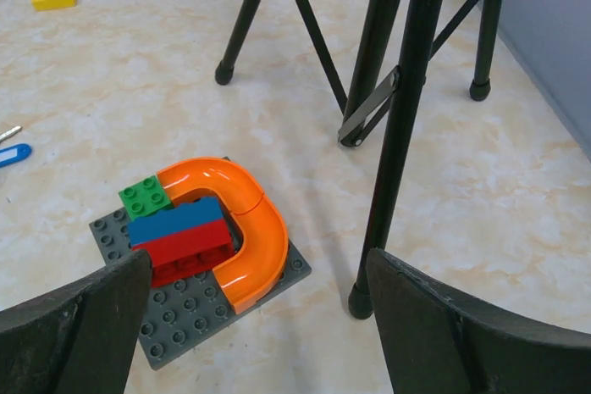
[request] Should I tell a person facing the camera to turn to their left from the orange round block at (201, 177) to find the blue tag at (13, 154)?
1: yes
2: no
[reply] 2
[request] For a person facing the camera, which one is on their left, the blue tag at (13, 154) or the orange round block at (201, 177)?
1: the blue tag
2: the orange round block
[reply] 2
